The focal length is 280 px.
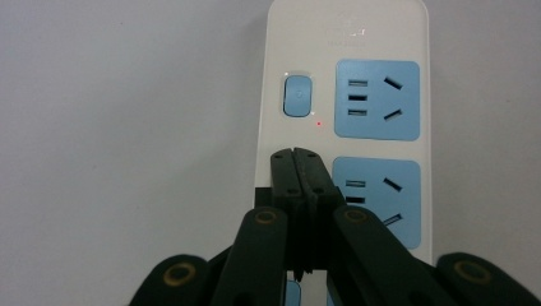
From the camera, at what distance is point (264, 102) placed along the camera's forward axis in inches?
4.88

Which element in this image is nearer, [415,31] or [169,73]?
[415,31]

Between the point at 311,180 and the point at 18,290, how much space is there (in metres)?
0.17

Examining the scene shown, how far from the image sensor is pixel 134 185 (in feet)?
0.49

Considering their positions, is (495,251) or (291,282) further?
(495,251)

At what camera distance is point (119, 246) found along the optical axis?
0.14m

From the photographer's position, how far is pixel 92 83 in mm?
161

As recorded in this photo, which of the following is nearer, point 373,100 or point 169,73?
point 373,100

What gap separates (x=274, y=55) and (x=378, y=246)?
9.5cm

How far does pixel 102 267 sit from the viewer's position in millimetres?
143

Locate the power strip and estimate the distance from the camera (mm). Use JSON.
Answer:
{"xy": [397, 38], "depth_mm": 122}

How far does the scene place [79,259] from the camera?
14.4cm

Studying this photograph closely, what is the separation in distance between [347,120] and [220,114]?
70mm

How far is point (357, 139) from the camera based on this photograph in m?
0.12

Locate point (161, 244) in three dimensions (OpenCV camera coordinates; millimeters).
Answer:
(-57, 47, 143)

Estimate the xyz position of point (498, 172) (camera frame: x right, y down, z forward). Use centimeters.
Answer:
(11.4, 1.0, 13.8)

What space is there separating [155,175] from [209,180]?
0.100 ft

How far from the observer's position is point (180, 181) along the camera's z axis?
0.15 metres
